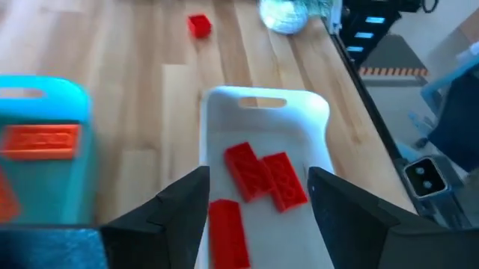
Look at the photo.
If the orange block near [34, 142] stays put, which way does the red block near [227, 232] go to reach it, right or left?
left
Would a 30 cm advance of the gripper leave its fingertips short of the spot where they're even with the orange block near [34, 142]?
nope
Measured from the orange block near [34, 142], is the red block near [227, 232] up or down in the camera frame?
down
